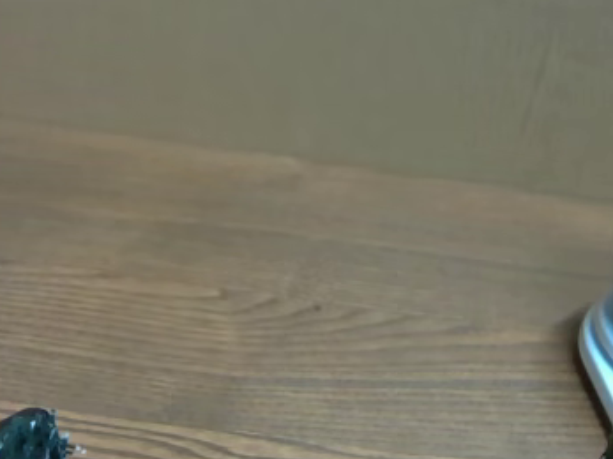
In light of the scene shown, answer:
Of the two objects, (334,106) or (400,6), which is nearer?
(400,6)

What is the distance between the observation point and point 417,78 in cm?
56.8

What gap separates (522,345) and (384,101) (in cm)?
30.0

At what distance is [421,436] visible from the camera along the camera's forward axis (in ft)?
1.004

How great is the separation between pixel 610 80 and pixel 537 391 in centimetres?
35.2

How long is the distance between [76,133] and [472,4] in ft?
1.383

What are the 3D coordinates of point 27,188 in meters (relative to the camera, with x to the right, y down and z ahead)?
(-0.239, -0.035, 0.508)

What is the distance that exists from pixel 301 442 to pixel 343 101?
38.1cm

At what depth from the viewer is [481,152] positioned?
596 mm

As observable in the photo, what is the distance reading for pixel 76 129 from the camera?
2.061 feet

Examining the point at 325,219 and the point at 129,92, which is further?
the point at 129,92

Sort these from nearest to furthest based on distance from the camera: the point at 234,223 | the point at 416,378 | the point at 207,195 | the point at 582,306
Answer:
1. the point at 416,378
2. the point at 582,306
3. the point at 234,223
4. the point at 207,195

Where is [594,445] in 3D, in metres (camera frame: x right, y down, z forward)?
(0.162, 0.121, 0.308)

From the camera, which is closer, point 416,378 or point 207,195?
point 416,378

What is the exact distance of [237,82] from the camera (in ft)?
1.949

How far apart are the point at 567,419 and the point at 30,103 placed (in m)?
0.597

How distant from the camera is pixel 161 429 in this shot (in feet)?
0.977

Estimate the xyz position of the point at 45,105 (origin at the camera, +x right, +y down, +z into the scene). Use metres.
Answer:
(-0.278, -0.133, 0.633)

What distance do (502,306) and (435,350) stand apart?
0.266 feet

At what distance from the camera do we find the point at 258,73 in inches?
23.11

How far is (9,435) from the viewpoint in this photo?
0.278ft

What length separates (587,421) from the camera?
325mm

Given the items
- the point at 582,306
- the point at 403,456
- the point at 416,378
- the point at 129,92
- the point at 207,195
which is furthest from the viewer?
the point at 129,92
